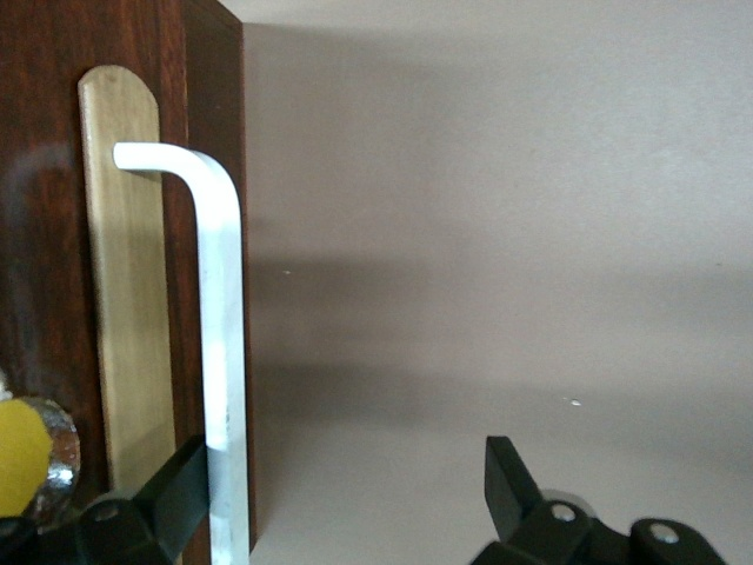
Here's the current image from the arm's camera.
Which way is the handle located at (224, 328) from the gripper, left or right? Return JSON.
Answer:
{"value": "left"}
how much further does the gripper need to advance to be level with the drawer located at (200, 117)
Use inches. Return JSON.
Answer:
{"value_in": 2.5}
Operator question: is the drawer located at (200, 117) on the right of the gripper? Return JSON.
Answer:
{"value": false}
